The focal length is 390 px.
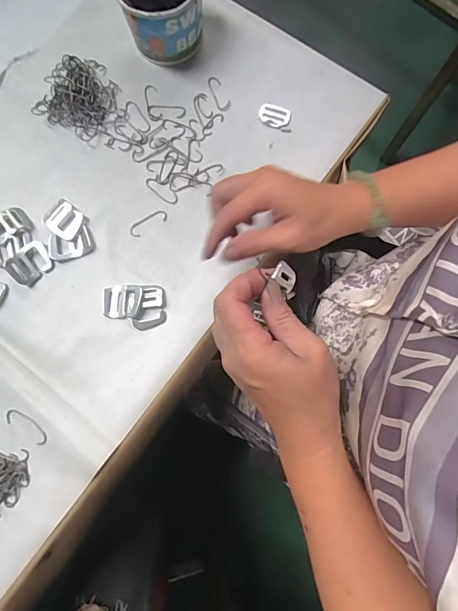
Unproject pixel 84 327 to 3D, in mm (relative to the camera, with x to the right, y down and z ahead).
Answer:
(-149, 22, 401)

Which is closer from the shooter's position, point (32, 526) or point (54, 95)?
point (32, 526)

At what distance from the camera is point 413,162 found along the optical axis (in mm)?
330

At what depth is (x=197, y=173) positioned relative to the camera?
424mm

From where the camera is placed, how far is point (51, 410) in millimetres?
385

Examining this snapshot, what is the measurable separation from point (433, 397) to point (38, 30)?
0.549m

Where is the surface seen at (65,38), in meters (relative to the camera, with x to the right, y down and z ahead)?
(-0.191, -0.310, 0.442)

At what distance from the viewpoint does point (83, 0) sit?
454 mm

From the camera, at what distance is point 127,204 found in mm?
422

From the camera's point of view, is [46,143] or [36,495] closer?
[36,495]

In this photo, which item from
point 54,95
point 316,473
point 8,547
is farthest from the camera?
point 54,95

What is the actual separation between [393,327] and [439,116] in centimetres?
145.9

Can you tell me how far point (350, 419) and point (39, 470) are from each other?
0.974 ft

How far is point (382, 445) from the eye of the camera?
220mm

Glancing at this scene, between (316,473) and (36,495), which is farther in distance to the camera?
(36,495)

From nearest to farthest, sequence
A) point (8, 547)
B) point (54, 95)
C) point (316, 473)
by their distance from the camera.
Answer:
point (316, 473) → point (8, 547) → point (54, 95)

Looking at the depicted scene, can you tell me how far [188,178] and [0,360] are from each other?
272mm

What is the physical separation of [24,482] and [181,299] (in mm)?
232

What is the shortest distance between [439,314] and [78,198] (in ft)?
1.191

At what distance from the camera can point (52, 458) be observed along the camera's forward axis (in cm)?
37.8

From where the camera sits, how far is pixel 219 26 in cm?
44.8

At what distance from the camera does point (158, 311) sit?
40.1 cm

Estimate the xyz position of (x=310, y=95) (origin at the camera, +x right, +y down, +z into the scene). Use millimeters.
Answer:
(90, -235, 437)
